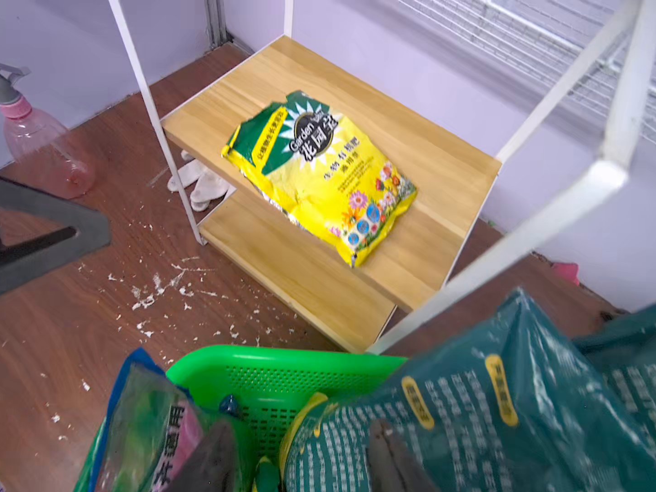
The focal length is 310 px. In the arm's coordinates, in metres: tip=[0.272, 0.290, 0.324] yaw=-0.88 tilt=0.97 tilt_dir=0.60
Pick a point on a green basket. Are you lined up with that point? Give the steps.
Green basket: pixel (271, 378)
Spot straight below the gripper: (268, 442)
Error right in the picture ≈ -0.002 m
Error up in the picture ≈ 0.059 m
Picture right, in the arm's axes = (cos(yaw), sin(yaw)) = (cos(-0.88), sin(-0.88)) = (0.637, -0.771)
Picture up, in the arm's axes = (-sin(yaw), cos(yaw)) = (0.771, 0.637)
Move = error right × picture right + error up × picture up = -0.002 × (0.637, -0.771) + 0.059 × (0.771, 0.637) = (0.044, 0.039) m
Target = tip + move = (0.272, 0.290) + (0.044, 0.039) = (0.316, 0.329) m
Length of the move = √(0.044² + 0.039²) = 0.059 m
Lined up (within 0.02 m)? 0.059 ≥ 0.02, so no
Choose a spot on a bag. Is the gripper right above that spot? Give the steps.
Bag: pixel (301, 152)
Spot straight below the gripper: (268, 442)
Error right in the picture ≈ 0.008 m
Error up in the picture ≈ 0.192 m
Picture right, in the arm's axes = (cos(yaw), sin(yaw)) = (cos(-0.88), sin(-0.88)) = (0.637, -0.771)
Picture up, in the arm's axes = (-sin(yaw), cos(yaw)) = (0.771, 0.637)
Move = error right × picture right + error up × picture up = 0.008 × (0.637, -0.771) + 0.192 × (0.771, 0.637) = (0.153, 0.116) m
Target = tip + move = (0.272, 0.290) + (0.153, 0.116) = (0.425, 0.406) m
Length of the move = √(0.153² + 0.116²) = 0.192 m
Lined up (within 0.02 m)? 0.192 ≥ 0.02, so no
